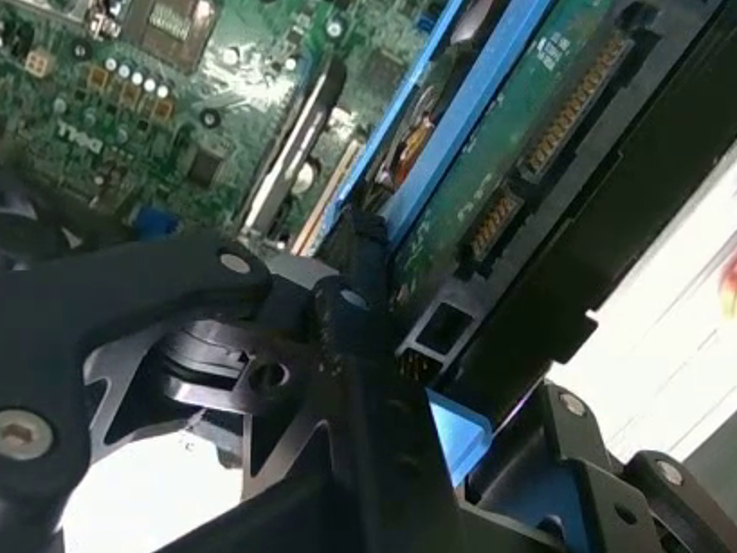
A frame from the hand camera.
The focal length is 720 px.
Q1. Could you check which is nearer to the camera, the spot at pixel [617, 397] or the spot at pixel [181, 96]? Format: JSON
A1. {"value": "spot at pixel [181, 96]"}

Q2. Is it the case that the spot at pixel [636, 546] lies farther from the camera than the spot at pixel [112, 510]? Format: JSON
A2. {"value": false}

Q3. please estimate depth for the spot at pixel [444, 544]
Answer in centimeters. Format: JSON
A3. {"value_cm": 7.1}

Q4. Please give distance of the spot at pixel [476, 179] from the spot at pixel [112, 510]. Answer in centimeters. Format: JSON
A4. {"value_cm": 55.3}

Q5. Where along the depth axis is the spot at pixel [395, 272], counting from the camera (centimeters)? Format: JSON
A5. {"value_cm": 14.0}

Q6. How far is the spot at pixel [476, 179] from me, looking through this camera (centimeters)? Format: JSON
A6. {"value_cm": 12.5}

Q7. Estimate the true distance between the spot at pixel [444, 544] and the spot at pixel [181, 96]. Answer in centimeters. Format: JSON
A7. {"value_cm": 36.7}

